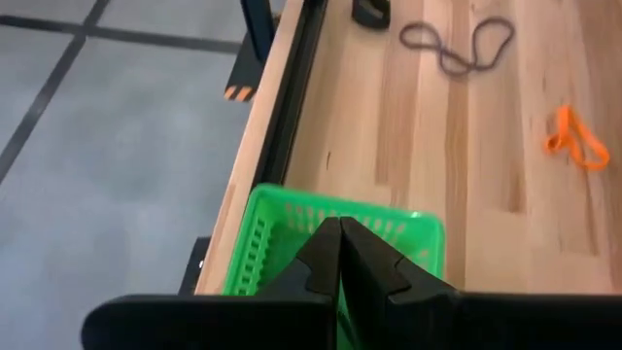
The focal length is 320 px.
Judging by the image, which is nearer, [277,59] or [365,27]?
[277,59]

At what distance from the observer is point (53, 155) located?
1.285 metres

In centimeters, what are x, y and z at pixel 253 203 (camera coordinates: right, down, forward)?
(-3.5, 1.5, 18.4)

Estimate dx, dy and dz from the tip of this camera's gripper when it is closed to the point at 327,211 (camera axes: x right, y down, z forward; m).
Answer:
(-0.002, 0.001, 0.081)

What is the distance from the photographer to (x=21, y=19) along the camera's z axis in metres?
1.606

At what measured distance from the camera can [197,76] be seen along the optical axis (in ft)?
4.593

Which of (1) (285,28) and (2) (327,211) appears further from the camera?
(1) (285,28)

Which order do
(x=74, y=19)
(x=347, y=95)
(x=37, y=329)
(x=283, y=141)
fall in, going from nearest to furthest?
(x=283, y=141), (x=347, y=95), (x=37, y=329), (x=74, y=19)

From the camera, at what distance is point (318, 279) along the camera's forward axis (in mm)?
63

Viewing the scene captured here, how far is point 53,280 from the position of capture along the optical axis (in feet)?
3.558

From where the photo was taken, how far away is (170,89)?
1.378 m

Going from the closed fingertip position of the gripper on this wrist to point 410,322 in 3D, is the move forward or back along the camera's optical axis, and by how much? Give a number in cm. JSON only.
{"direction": "back", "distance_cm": 6.0}

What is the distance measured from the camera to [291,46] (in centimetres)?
28.5

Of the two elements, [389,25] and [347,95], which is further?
[389,25]

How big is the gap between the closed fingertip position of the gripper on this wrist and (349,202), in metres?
0.073

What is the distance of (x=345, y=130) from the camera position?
26.5cm

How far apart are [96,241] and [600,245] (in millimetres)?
1351

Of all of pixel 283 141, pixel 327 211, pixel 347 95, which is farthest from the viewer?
pixel 347 95

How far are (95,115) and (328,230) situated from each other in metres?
1.596

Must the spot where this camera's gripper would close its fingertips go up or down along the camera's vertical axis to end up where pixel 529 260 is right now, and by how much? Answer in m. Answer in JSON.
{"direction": "down", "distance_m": 0.039}

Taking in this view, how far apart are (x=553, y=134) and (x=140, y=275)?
1196mm

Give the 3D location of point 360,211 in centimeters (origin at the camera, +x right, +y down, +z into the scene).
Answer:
(2.7, 2.0, 18.3)

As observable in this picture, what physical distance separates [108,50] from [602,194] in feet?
6.064

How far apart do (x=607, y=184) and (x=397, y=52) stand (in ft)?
0.648

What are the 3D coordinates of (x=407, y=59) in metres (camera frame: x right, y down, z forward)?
(0.088, -0.109, 0.290)

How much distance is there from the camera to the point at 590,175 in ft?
0.783

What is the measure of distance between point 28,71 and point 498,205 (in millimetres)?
1997
